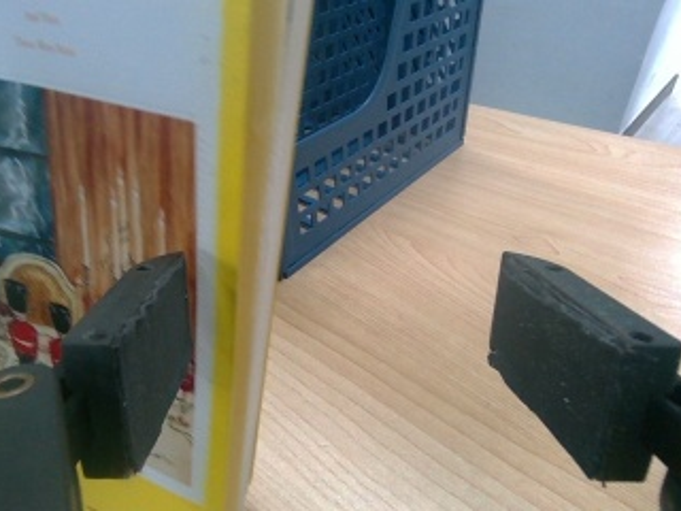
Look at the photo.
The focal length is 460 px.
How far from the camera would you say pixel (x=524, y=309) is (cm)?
Its depth is about 8.5 centimeters.
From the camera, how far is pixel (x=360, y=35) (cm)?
Its depth is about 41.0 centimeters.
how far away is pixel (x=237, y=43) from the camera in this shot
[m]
I'd estimate 0.096 meters.
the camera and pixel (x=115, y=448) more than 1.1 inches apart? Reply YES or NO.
YES
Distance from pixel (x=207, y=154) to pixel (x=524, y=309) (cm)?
Roughly 7.5 centimeters.
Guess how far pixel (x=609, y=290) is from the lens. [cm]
About 29.9 centimeters.
